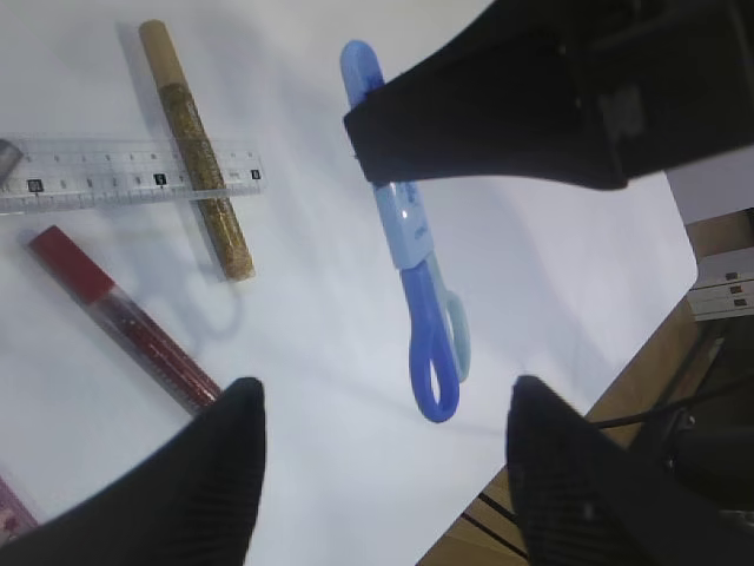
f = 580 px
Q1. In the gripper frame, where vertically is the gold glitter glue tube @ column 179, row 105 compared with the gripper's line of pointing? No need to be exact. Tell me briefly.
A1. About 4 centimeters up.

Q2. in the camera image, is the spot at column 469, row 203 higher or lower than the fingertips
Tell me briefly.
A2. The spot at column 469, row 203 is higher in the camera image.

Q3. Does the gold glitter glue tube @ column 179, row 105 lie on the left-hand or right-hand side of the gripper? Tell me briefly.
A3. Left for the gold glitter glue tube @ column 179, row 105.

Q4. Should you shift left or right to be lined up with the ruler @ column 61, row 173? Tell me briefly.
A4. Left, judging by the image.

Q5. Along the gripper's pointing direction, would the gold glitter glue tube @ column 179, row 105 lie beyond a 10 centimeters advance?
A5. Yes

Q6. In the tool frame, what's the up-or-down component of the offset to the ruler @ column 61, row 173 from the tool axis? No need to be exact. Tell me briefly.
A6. I'd say 2 centimeters up.

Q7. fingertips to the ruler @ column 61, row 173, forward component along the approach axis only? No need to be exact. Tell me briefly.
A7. Roughly 13 centimeters ahead of the tips.

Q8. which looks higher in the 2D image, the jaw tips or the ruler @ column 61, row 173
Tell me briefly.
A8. The ruler @ column 61, row 173 is higher in the 2D image.

